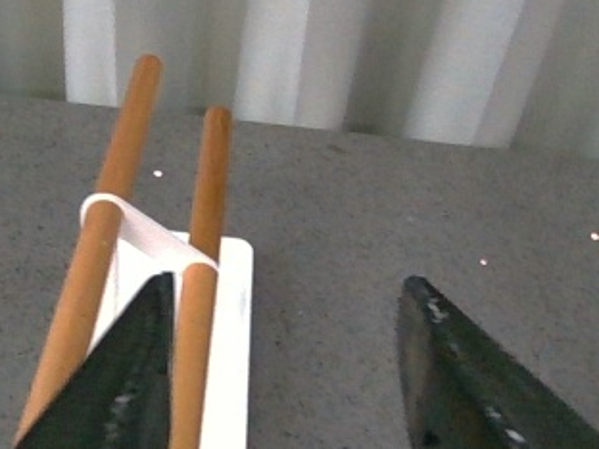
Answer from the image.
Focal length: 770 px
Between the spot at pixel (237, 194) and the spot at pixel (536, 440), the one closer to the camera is the spot at pixel (536, 440).
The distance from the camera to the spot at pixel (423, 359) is 92 millimetres.
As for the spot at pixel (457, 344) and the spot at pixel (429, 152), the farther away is the spot at pixel (429, 152).
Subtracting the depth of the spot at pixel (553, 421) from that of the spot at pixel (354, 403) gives 345 millimetres.
